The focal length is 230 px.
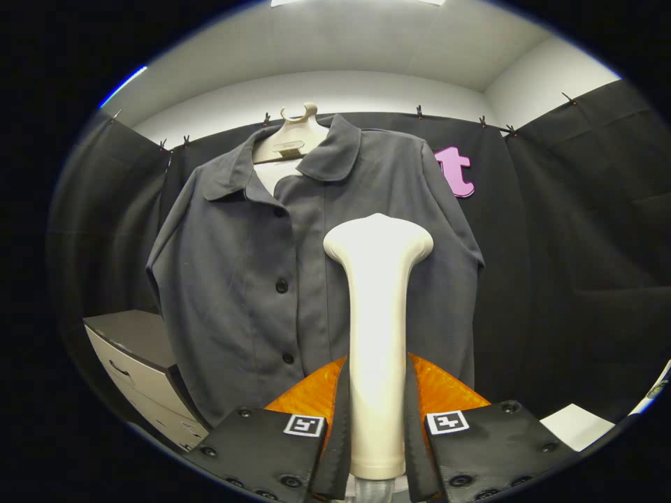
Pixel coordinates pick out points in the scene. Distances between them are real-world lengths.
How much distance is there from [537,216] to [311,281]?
1.161m

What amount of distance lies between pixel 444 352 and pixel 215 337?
29.0 centimetres

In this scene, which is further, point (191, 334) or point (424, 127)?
point (424, 127)

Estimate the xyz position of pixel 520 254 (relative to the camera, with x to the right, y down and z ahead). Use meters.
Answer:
(0.866, 0.007, 0.826)

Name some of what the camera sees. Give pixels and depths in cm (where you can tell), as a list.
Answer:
- grey shirt [257, 279]: 26.8 cm
- pale hanger [290, 133]
- white drawer cabinet [138, 370]

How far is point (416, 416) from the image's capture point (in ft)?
0.205

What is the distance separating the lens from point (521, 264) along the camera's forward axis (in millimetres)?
818

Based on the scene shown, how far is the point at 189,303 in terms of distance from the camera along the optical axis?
10.92 inches

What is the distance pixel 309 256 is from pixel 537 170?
1265 mm

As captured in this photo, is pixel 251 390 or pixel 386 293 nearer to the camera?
pixel 386 293

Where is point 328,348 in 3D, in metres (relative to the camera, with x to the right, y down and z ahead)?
(-0.011, 0.128, 0.244)

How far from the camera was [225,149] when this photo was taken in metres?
1.049

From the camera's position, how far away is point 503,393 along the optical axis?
711 mm

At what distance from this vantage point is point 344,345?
246 millimetres

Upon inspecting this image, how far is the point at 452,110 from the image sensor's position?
1.368m

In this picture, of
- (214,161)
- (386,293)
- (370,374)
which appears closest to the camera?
(370,374)

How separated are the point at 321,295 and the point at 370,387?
0.163m

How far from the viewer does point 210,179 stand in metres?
0.324
